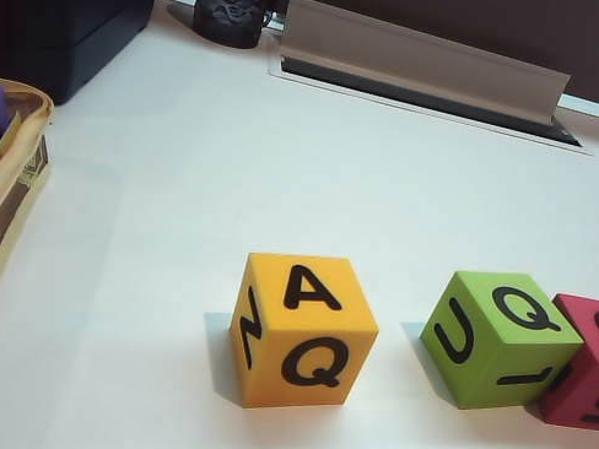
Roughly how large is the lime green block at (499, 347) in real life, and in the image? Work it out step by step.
Real size ≈ 7.4 cm
Endpoints: (448, 285), (538, 394)
Apparent size = √((538 - 448)² + (394 - 285)²) = 141 px
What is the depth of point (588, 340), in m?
0.278
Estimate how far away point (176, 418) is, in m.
0.237
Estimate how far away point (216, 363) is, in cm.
26.6
